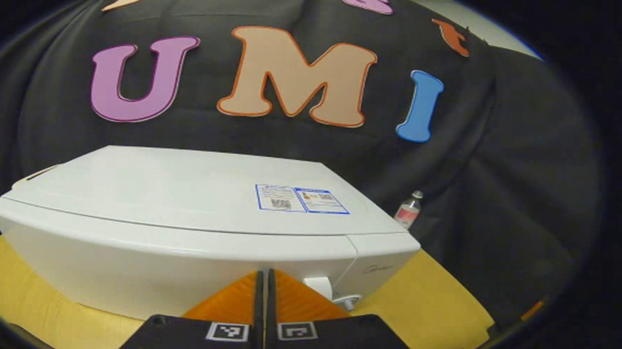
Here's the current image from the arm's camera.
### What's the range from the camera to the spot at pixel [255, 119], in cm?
48.8 centimeters

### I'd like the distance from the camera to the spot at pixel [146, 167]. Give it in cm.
20.7 centimeters

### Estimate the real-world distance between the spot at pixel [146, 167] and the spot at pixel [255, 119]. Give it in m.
0.317 meters

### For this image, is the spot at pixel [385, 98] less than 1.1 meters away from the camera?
yes

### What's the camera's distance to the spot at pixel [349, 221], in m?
0.203 meters

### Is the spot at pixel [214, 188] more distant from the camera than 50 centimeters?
no

